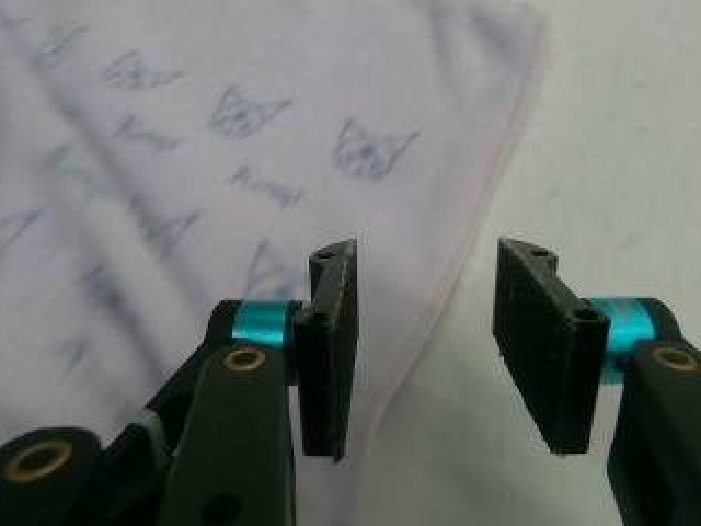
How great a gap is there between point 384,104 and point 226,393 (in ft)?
0.471

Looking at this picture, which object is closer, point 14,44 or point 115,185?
point 115,185

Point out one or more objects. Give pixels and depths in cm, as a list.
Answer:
- towel [136,143]: 18.7 cm

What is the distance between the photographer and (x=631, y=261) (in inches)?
5.22

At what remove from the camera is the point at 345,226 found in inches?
6.01

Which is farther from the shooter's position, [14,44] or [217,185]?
[14,44]

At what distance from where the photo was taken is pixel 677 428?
5.3 centimetres

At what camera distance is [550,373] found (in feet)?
0.244

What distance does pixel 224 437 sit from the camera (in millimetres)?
55

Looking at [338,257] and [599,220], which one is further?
[599,220]

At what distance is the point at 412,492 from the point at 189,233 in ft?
0.344

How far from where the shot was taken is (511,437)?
11.3cm

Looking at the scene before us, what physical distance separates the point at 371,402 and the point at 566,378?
0.204 ft

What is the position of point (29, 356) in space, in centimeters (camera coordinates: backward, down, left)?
(-14.4, 2.7, 9.4)

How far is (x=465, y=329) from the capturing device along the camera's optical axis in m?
0.129

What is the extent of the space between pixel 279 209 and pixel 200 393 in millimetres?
103

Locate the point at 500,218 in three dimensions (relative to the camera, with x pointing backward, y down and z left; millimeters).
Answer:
(-146, -14, -47)

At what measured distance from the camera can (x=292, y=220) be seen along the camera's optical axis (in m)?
0.157
